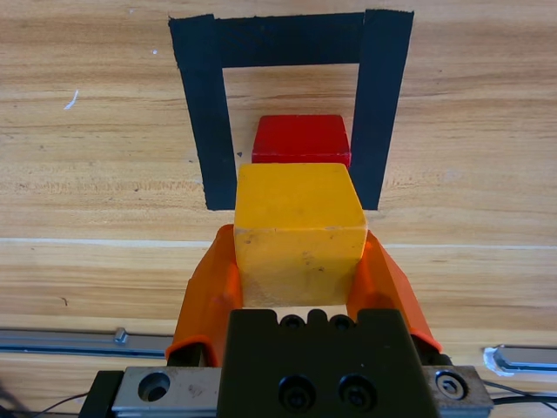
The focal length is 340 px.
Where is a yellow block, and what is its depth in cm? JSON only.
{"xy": [300, 228], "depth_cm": 10.5}
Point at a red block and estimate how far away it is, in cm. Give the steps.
Location: (287, 138)
Opposite edges: (256, 136), (347, 141)
Apparent size = sqrt((347 - 256)^2 + (141 - 136)^2) = 91 px
Physical size ≈ 3.9 cm
Distance from the camera = focal length * physical size / apparent size = 340 * 3.9 / 91 = 14.6 cm
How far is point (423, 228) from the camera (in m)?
0.208
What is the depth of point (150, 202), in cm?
20.8
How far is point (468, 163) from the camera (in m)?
0.178
